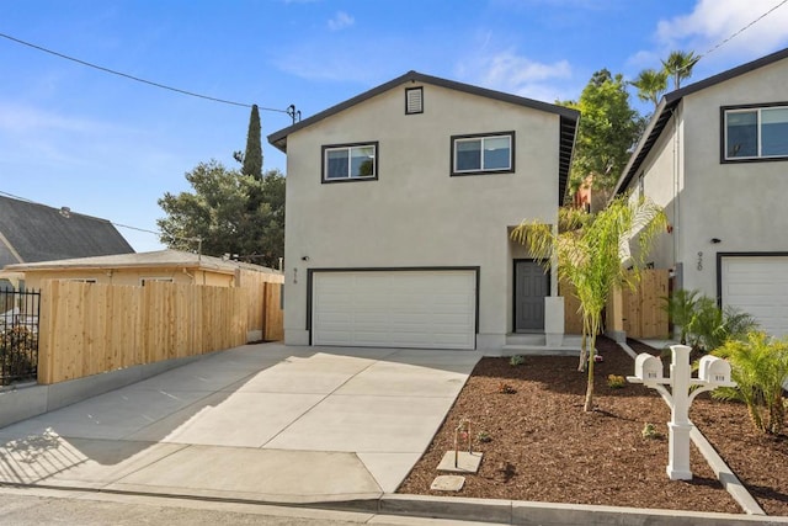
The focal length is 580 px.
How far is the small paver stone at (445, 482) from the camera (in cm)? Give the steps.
Edges: (431, 482), (464, 483)
Physical span ≈ 33.2 cm
Span in pixels = √((464 - 431)² + (483 - 482)²) = 33 px
Distance from the camera = focal length · physical span / span in pixels = 580 · 33.2 / 33 = 583.5 cm
